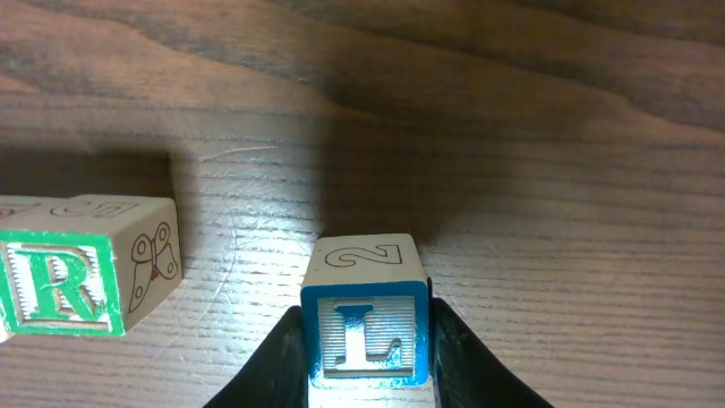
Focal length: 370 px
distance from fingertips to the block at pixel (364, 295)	16 mm
